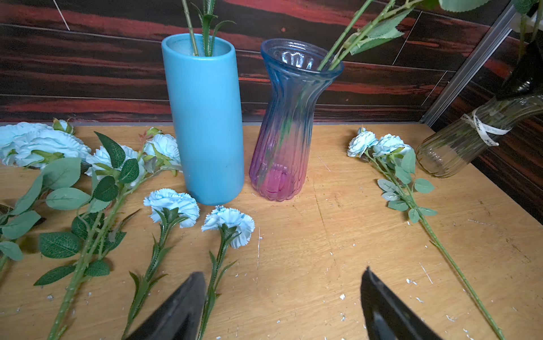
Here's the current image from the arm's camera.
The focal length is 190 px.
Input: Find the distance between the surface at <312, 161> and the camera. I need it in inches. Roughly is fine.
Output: Roughly 17 inches from the viewpoint.
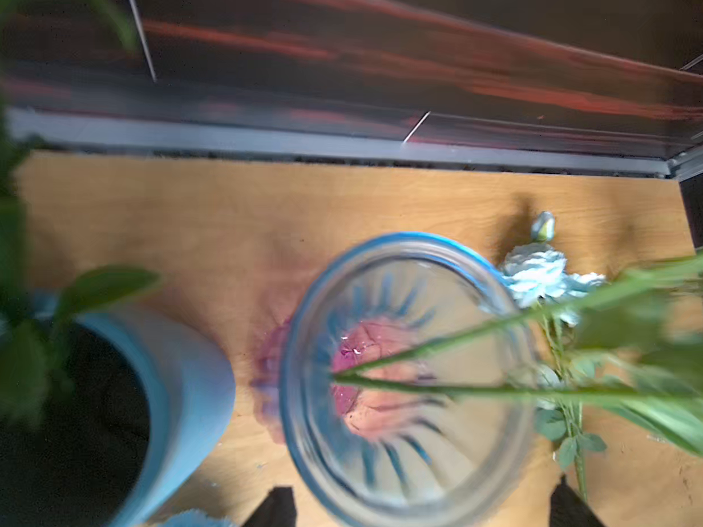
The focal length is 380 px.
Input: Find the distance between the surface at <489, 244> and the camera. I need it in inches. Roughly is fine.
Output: Roughly 16 inches from the viewpoint.
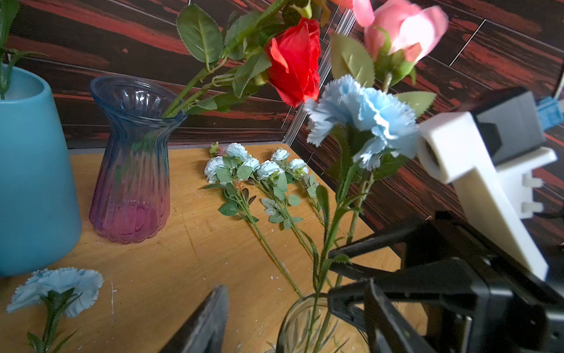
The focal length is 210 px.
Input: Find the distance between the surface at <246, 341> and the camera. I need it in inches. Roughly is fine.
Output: Roughly 13 inches from the viewpoint.
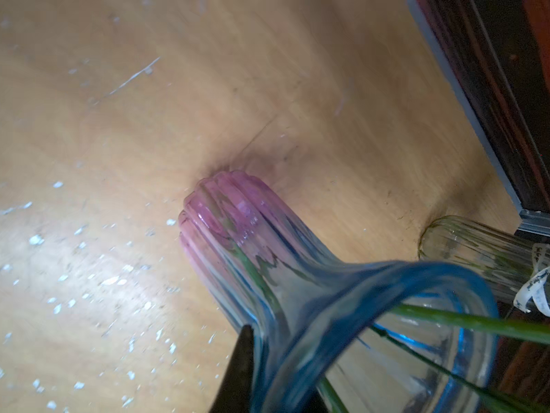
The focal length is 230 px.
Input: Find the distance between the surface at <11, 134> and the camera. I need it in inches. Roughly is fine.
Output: Roughly 7 inches from the viewpoint.
